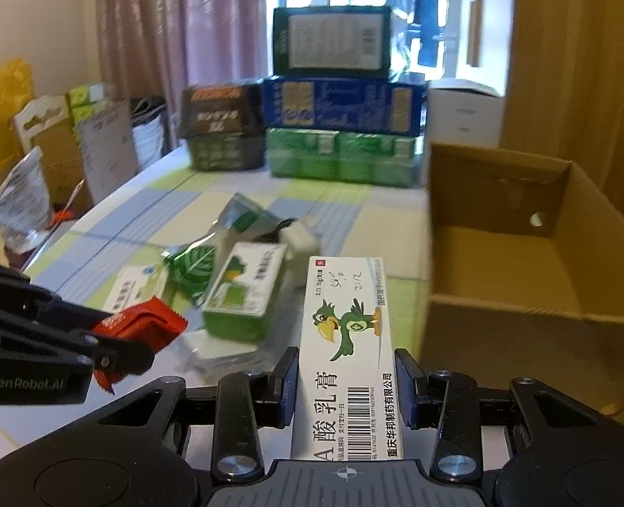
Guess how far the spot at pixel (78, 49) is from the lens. 160.6 centimeters.
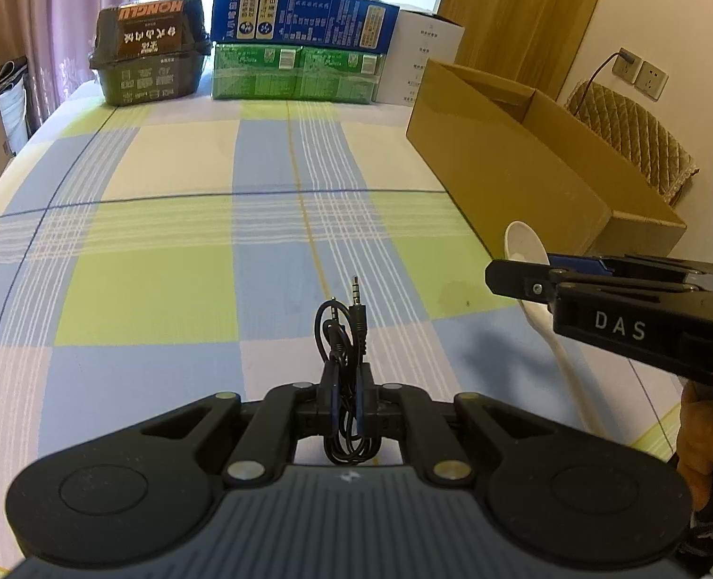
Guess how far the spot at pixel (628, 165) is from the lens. 33.0 centimeters.
